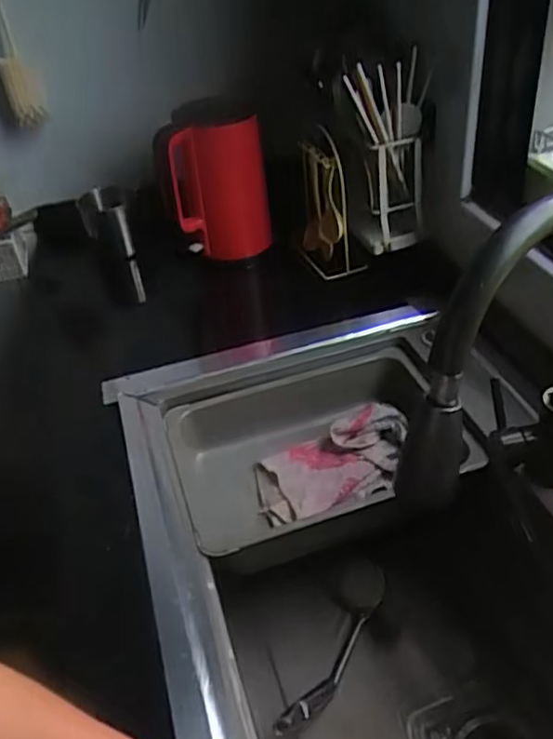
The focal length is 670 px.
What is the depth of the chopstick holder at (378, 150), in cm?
97.5
